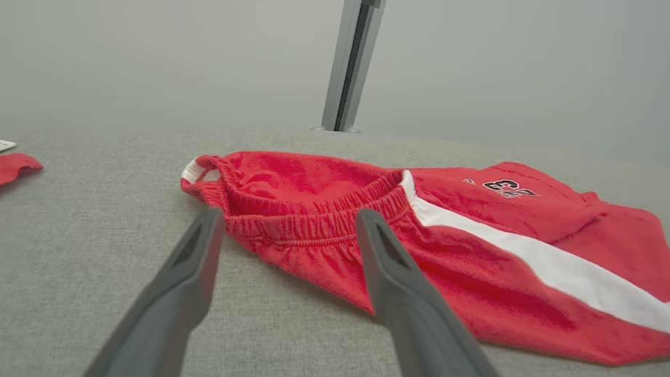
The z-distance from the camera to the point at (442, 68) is 0.71m.
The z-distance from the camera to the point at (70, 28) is 0.52m.
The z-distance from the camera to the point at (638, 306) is 0.21m.
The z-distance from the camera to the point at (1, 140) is 0.27m.
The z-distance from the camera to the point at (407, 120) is 0.76m.
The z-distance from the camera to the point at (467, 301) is 0.21m.
